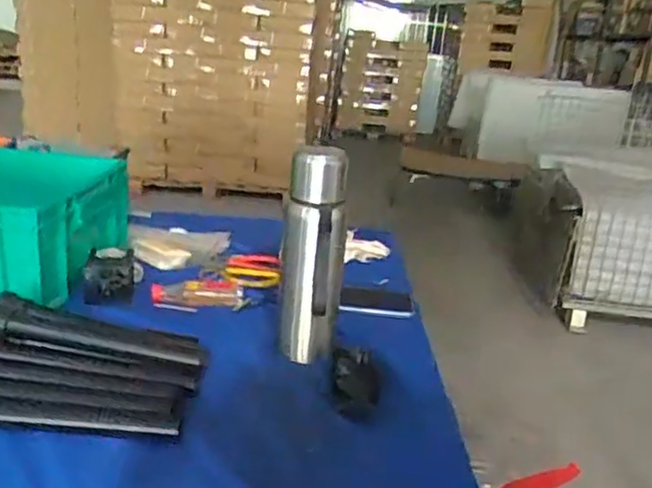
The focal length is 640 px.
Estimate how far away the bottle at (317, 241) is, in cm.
70.4
